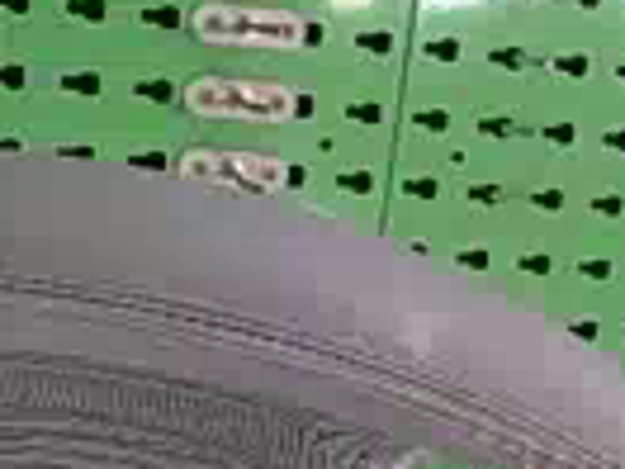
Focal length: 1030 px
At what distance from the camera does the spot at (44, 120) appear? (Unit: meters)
Around 0.693 meters.
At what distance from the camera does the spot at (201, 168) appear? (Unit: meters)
Around 0.720 meters.
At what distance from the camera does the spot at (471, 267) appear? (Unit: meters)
Around 0.783 meters.
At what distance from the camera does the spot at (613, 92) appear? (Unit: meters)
Around 0.774 meters.
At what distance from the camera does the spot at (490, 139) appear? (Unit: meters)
Around 0.761 meters.
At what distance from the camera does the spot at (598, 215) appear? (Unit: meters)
Around 0.793 meters.
